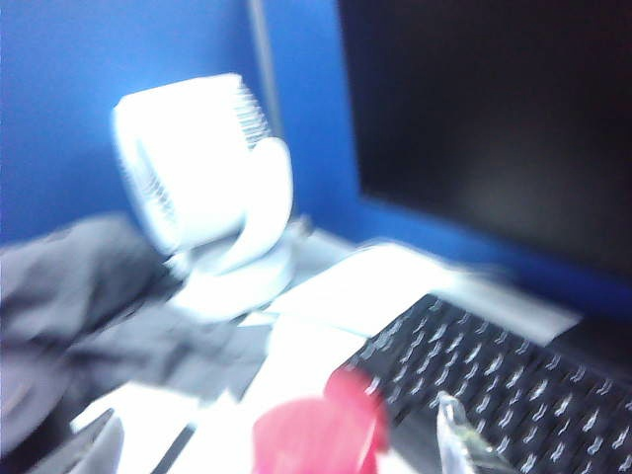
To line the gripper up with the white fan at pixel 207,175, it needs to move thirteen centimetres left.
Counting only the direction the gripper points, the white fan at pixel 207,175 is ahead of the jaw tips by forty centimetres.
